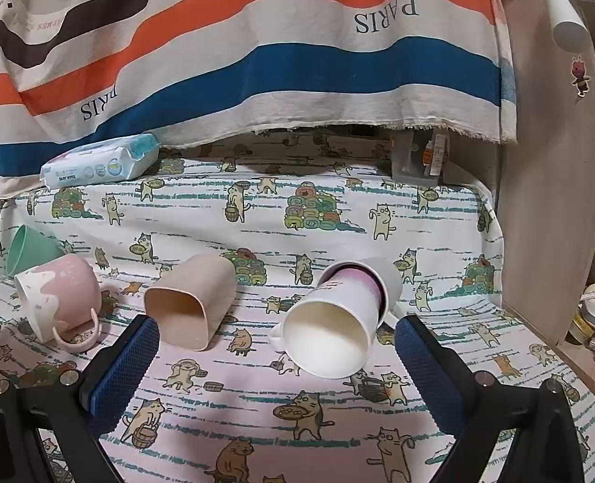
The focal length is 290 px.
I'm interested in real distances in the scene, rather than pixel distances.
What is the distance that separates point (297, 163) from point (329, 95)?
0.477 feet

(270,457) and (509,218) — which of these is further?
(509,218)

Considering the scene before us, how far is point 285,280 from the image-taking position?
0.413m

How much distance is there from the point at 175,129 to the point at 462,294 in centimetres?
54.2

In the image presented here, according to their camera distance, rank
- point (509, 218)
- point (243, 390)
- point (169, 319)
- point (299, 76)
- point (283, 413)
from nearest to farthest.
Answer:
point (283, 413), point (243, 390), point (169, 319), point (299, 76), point (509, 218)

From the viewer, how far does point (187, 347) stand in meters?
0.262

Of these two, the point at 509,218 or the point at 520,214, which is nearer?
the point at 520,214

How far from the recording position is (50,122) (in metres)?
0.366

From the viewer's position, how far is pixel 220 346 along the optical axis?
270mm

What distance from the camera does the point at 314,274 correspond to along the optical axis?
0.412 m

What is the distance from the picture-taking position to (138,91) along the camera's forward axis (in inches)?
14.84

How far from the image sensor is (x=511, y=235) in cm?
34.7

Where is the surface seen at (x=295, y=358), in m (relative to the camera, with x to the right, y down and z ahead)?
(-0.001, 0.106, 0.244)

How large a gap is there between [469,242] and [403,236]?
12.8cm

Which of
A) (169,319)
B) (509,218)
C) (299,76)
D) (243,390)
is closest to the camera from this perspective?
(243,390)

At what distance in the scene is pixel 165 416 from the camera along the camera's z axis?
173mm

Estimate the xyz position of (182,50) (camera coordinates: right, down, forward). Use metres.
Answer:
(-0.169, -0.290, 0.336)

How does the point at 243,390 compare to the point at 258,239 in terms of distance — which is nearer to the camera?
the point at 243,390

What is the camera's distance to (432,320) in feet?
1.109

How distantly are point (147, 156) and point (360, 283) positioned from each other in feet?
1.225

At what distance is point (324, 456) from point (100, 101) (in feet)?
2.068

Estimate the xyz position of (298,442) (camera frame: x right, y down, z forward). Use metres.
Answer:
(0.003, 0.142, 0.166)

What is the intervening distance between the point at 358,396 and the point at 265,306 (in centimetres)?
17.6
